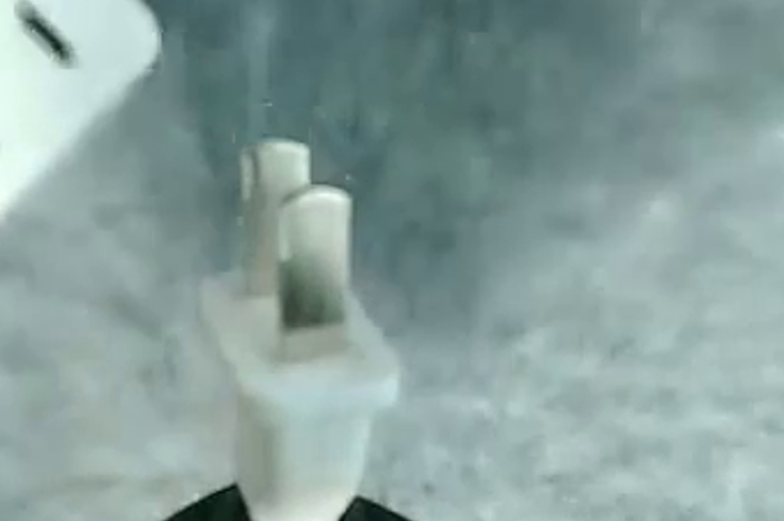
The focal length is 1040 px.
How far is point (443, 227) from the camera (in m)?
0.134
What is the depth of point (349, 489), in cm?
11.2
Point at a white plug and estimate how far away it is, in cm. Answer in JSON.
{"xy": [312, 363], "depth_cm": 10.3}
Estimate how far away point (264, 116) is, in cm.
12.7
